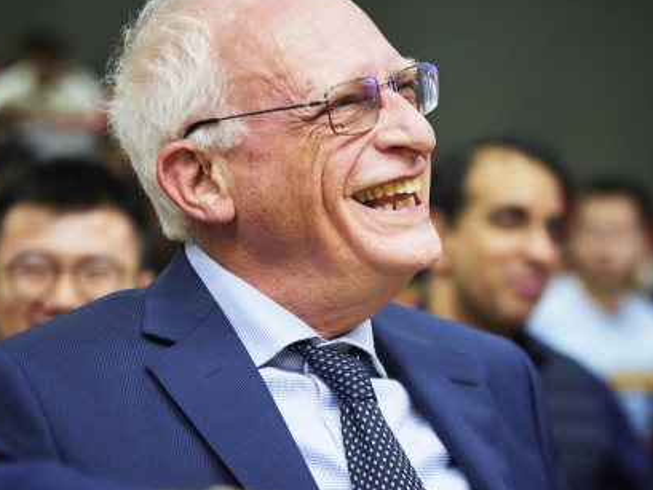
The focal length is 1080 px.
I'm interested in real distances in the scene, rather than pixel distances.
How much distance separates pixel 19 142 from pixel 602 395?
8.50 ft

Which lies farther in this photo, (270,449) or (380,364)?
(380,364)

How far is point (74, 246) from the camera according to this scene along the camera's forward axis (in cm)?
202

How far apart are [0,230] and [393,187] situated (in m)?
1.00

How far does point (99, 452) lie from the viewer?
1170 millimetres

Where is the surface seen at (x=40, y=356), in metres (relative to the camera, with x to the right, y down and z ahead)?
(-0.33, 0.13, 1.25)

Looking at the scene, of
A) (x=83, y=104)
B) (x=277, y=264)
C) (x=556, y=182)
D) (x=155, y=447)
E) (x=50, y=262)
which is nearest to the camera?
(x=155, y=447)

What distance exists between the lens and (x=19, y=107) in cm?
556

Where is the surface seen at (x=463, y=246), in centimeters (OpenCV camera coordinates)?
(33, 0, 256)

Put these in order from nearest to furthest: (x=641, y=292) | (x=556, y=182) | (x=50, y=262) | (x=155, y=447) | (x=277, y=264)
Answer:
(x=155, y=447), (x=277, y=264), (x=50, y=262), (x=556, y=182), (x=641, y=292)

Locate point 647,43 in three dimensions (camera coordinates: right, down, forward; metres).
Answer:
(2.32, -1.45, 7.78)

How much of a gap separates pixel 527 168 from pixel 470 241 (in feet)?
0.74

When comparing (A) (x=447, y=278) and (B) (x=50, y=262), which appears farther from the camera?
(A) (x=447, y=278)

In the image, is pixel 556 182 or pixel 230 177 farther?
pixel 556 182

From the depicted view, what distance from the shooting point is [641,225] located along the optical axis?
13.4 feet

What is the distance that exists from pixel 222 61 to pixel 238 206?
0.19 meters

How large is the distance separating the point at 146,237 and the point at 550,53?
596 cm

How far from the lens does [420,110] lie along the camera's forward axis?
1.51 meters

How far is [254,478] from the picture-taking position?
3.84 ft

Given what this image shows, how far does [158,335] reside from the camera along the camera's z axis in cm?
132

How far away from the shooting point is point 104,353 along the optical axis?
4.19ft

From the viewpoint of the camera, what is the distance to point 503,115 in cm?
757

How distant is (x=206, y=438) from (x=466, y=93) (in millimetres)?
6536
